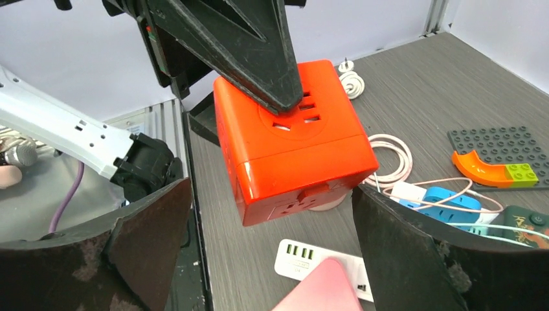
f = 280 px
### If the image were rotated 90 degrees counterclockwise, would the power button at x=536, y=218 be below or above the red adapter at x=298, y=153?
above

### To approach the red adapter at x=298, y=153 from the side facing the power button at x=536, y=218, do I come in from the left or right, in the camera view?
right

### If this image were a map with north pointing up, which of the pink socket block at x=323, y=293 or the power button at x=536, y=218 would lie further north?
the power button

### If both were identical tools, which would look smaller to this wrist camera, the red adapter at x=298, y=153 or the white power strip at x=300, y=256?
the white power strip

